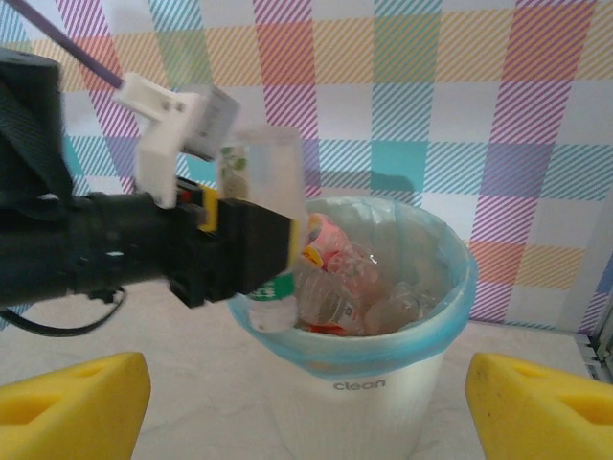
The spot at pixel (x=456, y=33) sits four hundred ninety-eight millimetres from the camera.
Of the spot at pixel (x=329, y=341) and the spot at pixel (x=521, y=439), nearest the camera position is the spot at pixel (x=521, y=439).
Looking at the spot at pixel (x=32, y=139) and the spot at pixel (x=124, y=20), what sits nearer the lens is the spot at pixel (x=32, y=139).
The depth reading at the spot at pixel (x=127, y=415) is eighty-four millimetres.
